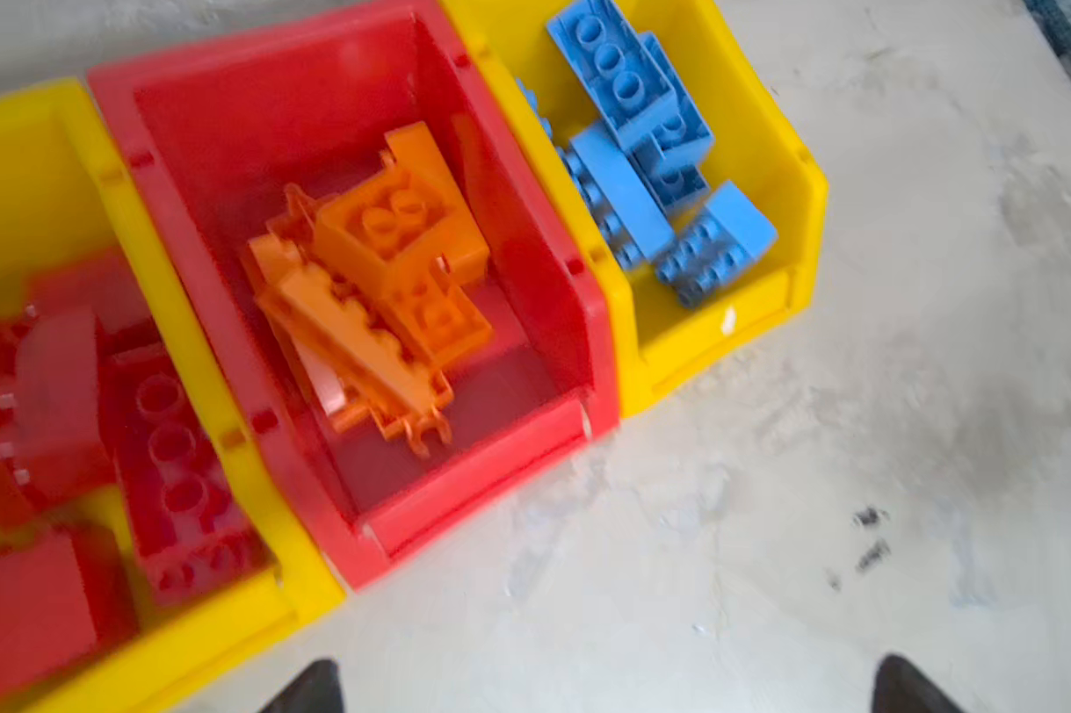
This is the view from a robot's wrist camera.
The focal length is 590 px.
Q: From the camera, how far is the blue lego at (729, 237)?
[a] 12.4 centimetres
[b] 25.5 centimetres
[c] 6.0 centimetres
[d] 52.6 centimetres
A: [b]
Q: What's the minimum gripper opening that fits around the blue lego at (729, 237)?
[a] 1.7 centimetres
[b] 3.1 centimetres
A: [b]
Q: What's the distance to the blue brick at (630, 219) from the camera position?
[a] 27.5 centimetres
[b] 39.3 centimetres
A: [a]
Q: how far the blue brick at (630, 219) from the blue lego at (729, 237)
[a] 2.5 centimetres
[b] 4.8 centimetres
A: [b]
